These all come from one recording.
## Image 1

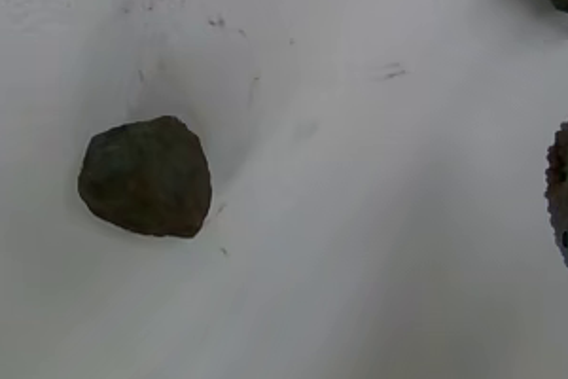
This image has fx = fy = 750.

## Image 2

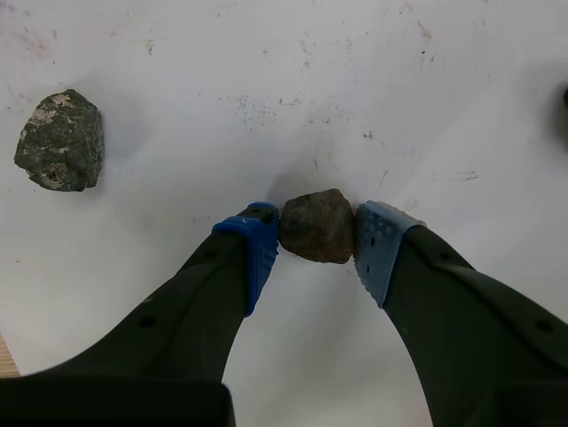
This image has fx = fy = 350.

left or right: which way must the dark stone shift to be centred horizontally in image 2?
right

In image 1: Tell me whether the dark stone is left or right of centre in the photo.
left

